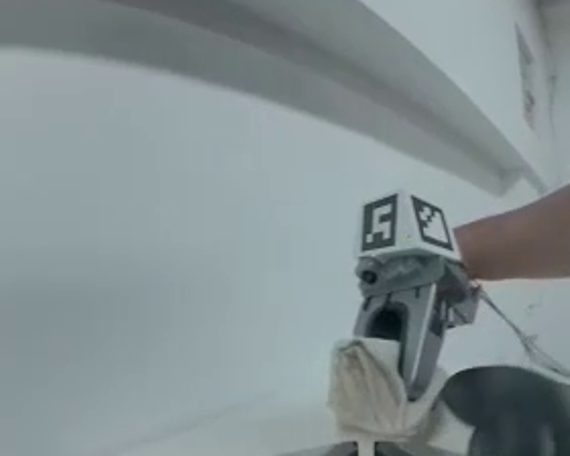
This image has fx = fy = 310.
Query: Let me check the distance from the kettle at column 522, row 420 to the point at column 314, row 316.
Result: The distance is about 0.501 m.
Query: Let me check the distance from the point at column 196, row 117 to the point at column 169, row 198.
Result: The distance is about 0.127 m.
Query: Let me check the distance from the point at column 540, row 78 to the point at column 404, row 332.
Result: The distance is about 2.091 m.
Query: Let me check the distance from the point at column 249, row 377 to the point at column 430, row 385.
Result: The distance is about 0.383 m.
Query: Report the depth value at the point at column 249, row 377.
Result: Estimated at 0.515 m.
